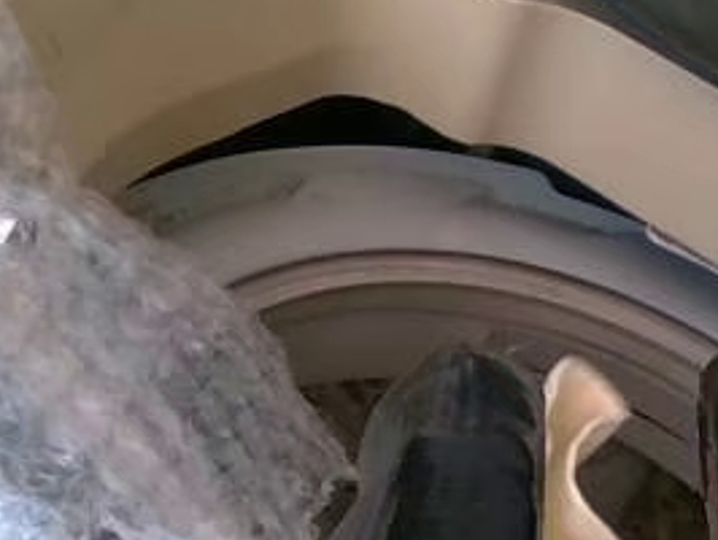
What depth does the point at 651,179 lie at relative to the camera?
1.472 ft

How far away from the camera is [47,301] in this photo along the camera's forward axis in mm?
184

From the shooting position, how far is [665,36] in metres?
0.40

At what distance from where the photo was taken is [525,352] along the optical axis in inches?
19.58

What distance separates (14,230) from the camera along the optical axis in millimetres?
195

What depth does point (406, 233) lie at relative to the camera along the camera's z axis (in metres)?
0.48

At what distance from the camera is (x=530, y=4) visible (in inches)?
17.00

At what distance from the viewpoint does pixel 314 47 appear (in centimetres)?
45.5

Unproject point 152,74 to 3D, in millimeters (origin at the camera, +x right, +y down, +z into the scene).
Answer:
(-66, -64, 378)

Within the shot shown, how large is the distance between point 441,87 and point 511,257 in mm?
82

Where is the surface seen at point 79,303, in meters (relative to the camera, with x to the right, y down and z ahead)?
(-0.044, 0.006, 0.186)

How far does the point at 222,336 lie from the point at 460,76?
0.29 m

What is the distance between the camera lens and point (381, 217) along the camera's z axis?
1.579 feet

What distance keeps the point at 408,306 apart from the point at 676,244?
0.394 feet

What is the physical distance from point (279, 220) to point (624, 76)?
15.1 cm

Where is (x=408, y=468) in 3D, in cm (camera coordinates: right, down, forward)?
(0.3, 1.3, 7.3)

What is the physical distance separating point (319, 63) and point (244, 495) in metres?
0.32

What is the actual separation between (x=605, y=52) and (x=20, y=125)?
25.4 cm
